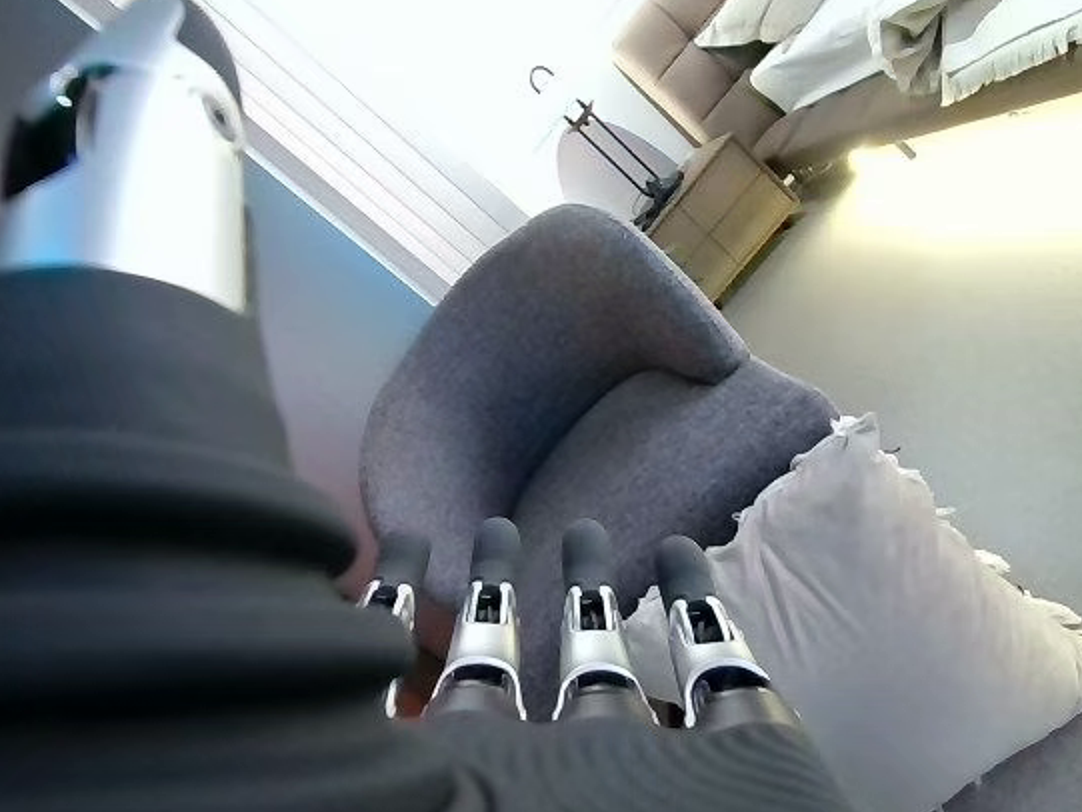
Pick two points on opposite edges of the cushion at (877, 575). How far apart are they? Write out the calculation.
Real span: about 36.7 cm
Edges: (798, 459), (1002, 758)
Apparent span = sqrt((1002 - 798)^2 + (758 - 459)^2) = 362 px
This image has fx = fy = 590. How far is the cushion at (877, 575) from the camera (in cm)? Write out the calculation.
Distance from the camera = focal length * real span / apparent span = 590 * 36.7 / 362 = 59.8 cm
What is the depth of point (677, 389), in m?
0.929
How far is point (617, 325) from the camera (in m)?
1.078
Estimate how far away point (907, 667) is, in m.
0.582
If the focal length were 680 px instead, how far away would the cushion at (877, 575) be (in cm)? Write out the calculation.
Distance from the camera = focal length * real span / apparent span = 680 * 36.7 / 362 = 68.9 cm
